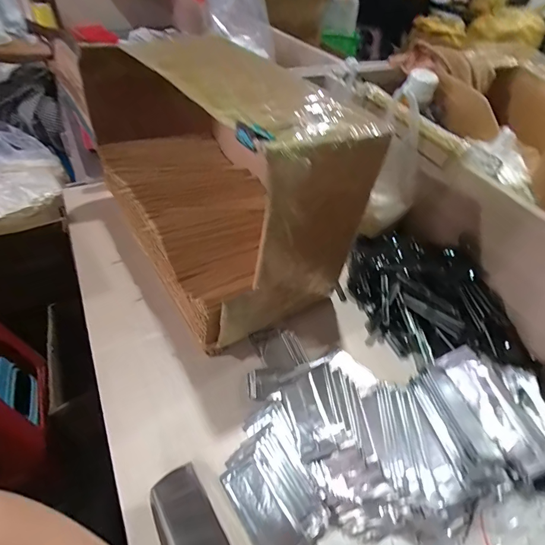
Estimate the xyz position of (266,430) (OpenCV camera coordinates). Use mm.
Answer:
(-8, 203, 460)

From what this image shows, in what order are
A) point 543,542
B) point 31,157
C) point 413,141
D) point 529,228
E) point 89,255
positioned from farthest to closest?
point 31,157 → point 89,255 → point 413,141 → point 529,228 → point 543,542

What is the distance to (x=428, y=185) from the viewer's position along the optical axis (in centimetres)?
64.9

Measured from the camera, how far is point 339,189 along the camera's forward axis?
432 mm

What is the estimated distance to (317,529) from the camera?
393mm

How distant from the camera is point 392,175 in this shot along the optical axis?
0.696m

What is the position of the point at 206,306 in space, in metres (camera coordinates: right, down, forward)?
(-0.086, 0.045, 0.469)

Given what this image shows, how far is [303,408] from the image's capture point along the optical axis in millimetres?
474

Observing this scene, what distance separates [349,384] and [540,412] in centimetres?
22.6

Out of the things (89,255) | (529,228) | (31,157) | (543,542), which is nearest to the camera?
(543,542)

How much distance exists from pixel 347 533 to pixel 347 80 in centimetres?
72.3

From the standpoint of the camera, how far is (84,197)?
0.808m

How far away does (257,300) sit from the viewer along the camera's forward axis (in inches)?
18.53

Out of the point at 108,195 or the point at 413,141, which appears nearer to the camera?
the point at 413,141

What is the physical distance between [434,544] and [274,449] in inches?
7.83

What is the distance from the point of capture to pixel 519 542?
1.172 ft

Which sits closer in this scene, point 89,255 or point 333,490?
point 333,490

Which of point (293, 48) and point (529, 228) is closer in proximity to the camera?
point (529, 228)

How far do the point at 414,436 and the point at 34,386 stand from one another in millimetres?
980

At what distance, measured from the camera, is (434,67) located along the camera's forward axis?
899 millimetres

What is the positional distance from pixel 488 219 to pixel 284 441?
460 millimetres

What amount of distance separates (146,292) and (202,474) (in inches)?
13.30

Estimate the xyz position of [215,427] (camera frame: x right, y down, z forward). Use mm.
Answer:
(-76, 207, 477)
